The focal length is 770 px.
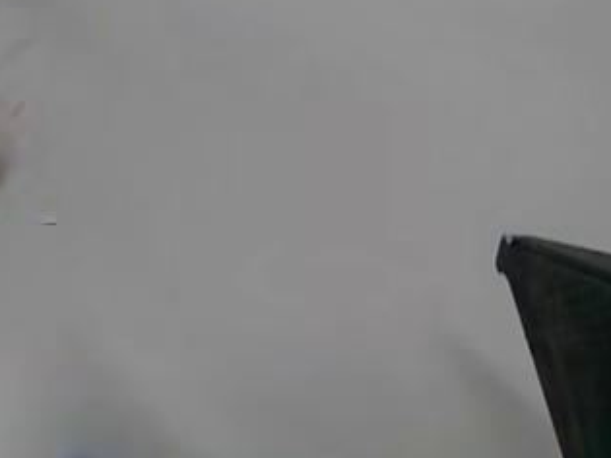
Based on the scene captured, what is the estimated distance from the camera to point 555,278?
0.098 meters

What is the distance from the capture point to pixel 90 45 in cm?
19.0

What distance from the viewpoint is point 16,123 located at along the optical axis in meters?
0.174

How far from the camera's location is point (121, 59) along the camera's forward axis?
18.9 cm

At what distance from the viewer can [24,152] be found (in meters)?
0.173

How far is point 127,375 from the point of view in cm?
15.2

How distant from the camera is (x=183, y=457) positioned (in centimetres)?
14.7
